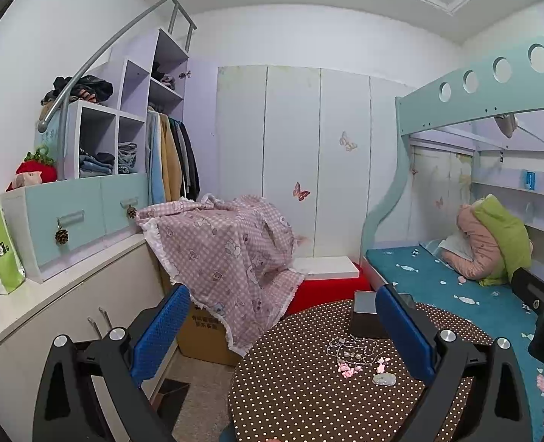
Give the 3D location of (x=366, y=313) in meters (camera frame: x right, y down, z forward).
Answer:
(0.190, 0.188, 0.417)

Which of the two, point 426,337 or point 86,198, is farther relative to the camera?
point 86,198

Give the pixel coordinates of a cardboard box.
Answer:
[203, 333]

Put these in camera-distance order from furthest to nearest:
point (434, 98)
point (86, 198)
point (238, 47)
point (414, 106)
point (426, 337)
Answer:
point (238, 47), point (414, 106), point (434, 98), point (86, 198), point (426, 337)

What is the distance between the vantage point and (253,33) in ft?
4.578

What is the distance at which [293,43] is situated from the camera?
1417mm

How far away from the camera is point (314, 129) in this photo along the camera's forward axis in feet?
5.156

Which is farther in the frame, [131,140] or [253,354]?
[131,140]

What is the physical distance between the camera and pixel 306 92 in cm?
151.1

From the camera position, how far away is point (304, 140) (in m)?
1.592

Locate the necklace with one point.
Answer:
(352, 350)

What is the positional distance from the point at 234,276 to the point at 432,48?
252.9 centimetres

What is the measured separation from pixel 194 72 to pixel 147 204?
1068 mm

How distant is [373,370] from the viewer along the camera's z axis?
0.331 m

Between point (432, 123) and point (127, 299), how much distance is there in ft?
5.950

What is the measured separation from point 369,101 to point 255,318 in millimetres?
1659

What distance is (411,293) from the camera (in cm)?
104.8

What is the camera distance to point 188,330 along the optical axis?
3.668ft

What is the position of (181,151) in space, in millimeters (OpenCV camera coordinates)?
(-575, -440, 1350)
